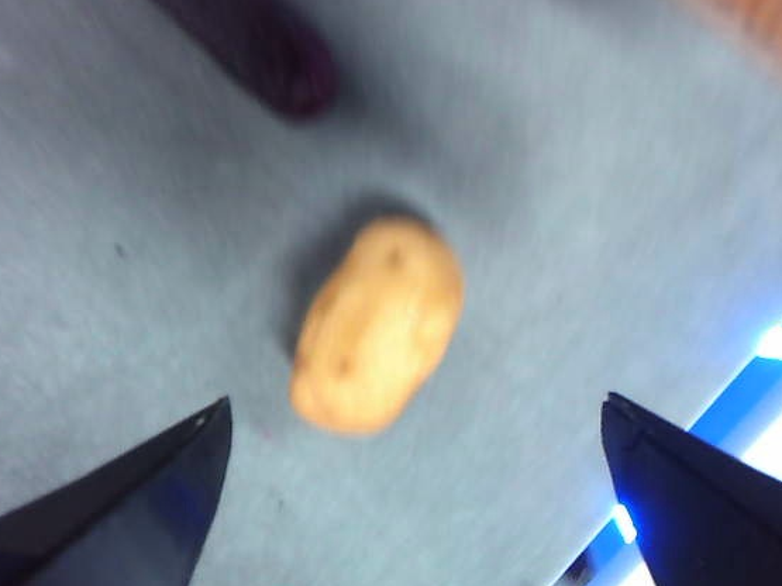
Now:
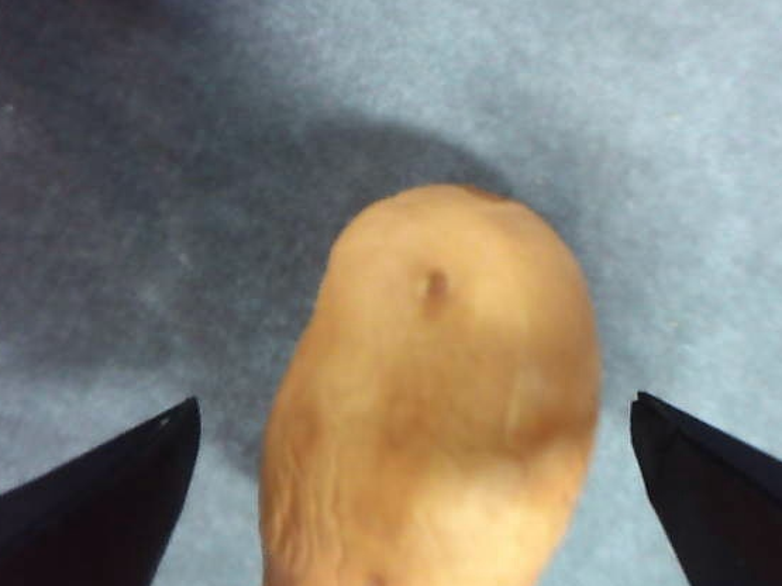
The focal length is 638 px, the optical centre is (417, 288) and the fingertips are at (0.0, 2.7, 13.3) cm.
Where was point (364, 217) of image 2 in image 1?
[372, 228]
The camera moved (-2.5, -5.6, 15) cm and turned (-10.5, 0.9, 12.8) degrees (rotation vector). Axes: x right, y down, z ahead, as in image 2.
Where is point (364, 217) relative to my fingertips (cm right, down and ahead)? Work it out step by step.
In image 1: (372, 228)
Lens distortion: small
Without the rotation = (372, 228) rotated by (10.5, -0.9, -12.8) degrees = (334, 121)
Shift in y = 121 - 217 = -96 px
Pixels from centre = 121 - 288 = -167 px
Depth = (focal length · move down - pixels from centre · move ahead) / shift = (638 · (-5.6) - (-167) · 15) / (-96) = (-3572.8 - (-2505)) / (-96) = -1067.8 / (-96) = 11.1 cm
Right of the camera = (x - centre x) · depth / focal length = (364 - 417) · 11.1 / 638 = -0.9 cm
Down from the camera = (y - centre y) · depth / focal length = (217 - 288) · 11.1 / 638 = -1.2 cm
Offset = (right, down, depth) - fingertips = (-0.9, -1.2, 11.1) - (0.0, 2.7, 13.3) = (-0.9, -3.9, -2.2) cm
Is that point where the fingertips would close? no
